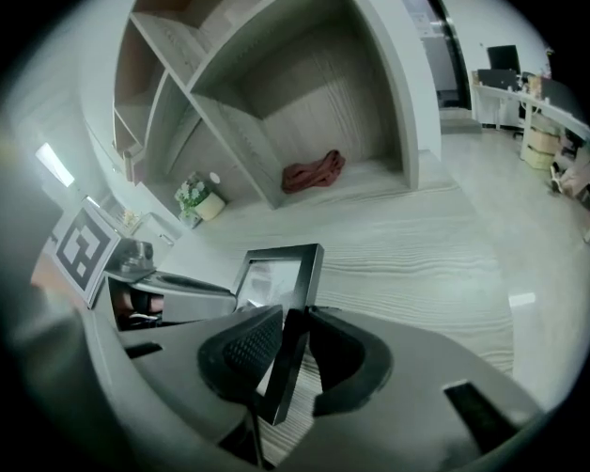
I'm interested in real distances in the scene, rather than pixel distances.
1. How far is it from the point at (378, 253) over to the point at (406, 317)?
Going straight from the point at (378, 253) to the point at (406, 317) covers 0.067 m.
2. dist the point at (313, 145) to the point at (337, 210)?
The point at (337, 210) lies at a distance from the point at (313, 145) of about 0.182 m.
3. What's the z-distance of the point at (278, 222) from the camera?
The estimated depth of the point at (278, 222) from the camera is 0.260 m.
